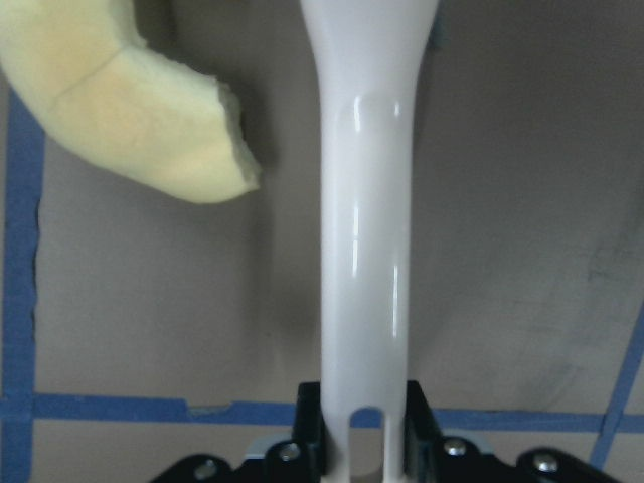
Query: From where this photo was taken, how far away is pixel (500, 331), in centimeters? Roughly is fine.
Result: 19 cm.
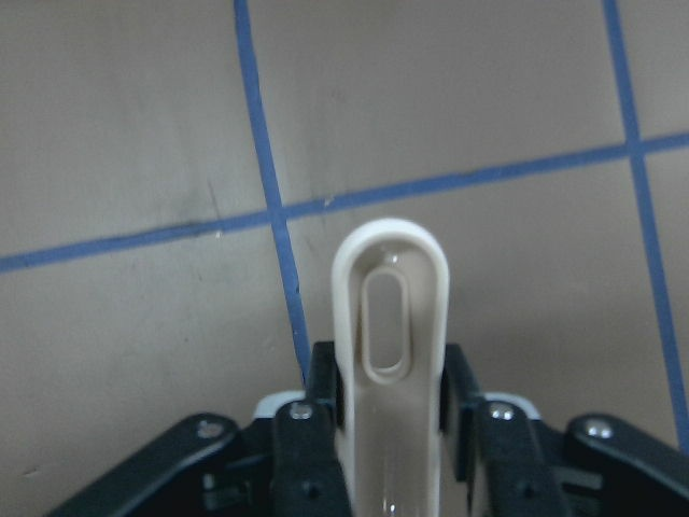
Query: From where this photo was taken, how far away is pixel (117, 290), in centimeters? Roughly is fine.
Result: 31 cm.
